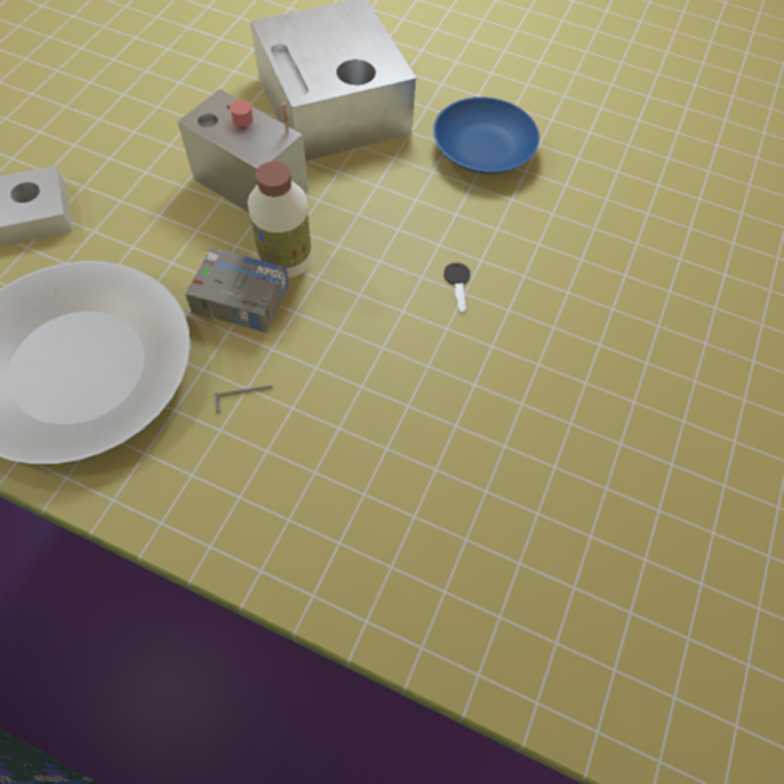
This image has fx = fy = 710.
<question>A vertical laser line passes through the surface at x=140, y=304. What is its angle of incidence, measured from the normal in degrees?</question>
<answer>26</answer>
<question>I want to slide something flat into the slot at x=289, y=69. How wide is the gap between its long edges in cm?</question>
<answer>2</answer>
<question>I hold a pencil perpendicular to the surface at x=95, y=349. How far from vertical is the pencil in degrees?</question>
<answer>0</answer>
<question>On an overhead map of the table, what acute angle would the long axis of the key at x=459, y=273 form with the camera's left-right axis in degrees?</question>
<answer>72</answer>
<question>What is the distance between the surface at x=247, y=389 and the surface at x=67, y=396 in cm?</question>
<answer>16</answer>
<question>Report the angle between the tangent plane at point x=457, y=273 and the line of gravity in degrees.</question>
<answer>90</answer>
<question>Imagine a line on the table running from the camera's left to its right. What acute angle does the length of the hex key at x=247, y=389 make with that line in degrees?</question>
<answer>11</answer>
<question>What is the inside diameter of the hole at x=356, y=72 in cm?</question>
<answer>4</answer>
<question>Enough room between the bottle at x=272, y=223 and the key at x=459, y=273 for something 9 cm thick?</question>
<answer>Yes.</answer>
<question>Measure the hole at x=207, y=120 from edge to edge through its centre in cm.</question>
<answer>2</answer>
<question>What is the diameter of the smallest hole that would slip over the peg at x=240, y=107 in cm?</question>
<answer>2</answer>
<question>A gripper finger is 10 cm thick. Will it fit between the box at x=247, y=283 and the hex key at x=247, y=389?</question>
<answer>No.</answer>
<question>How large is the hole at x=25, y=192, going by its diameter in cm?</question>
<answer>3</answer>
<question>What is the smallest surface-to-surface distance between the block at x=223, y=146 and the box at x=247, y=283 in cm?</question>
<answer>7</answer>
